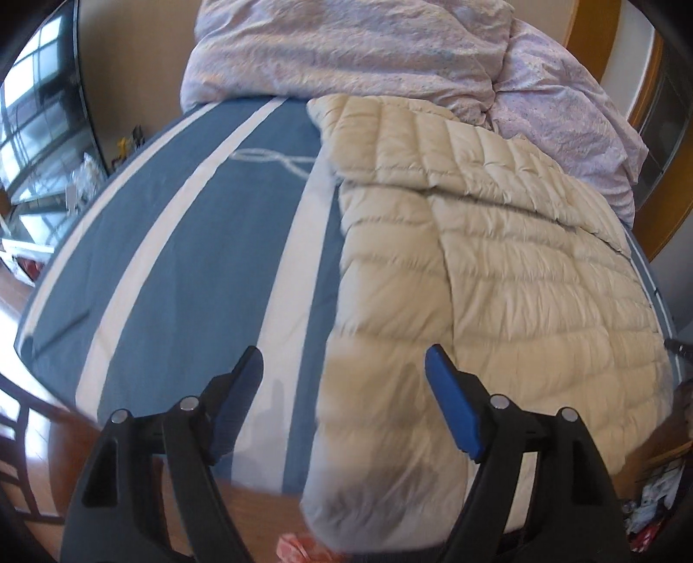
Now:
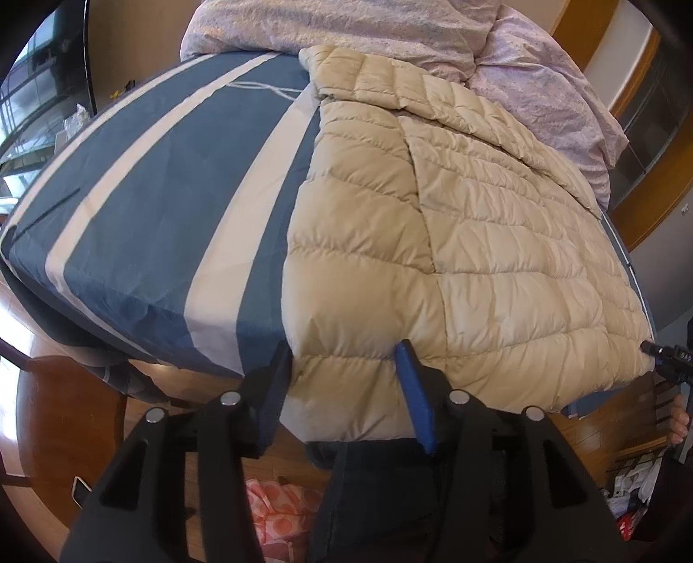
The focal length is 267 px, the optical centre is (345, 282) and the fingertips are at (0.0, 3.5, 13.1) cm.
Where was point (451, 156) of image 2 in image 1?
[489, 253]
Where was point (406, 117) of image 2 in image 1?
[437, 197]
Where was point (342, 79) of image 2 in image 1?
[361, 154]
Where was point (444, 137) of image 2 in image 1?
[479, 222]
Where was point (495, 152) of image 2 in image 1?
[531, 224]
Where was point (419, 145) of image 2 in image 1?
[456, 250]
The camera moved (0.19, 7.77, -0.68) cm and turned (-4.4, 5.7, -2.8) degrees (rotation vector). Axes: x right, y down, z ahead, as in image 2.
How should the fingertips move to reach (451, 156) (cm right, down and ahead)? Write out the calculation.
In image 1: (489, 253)
Lens distortion: too large to triangulate
Depth ≈ 20.0 cm
Right of the camera ≈ 9.3 cm
Down from the camera ≈ -11.0 cm
From the fingertips = (right, down, depth) - fingertips = (9.3, -11.0, 20.0) - (0.0, 3.5, 13.1) = (9.3, -14.5, 6.9) cm
Between the fingers? no
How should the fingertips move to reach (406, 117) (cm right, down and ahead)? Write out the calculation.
In image 1: (437, 197)
Lens distortion: too large to triangulate
Depth ≈ 22.7 cm
Right of the camera ≈ 6.2 cm
Down from the camera ≈ -16.7 cm
From the fingertips = (right, down, depth) - fingertips = (6.2, -16.7, 22.7) - (0.0, 3.5, 13.1) = (6.2, -20.2, 9.6) cm
Between the fingers? no
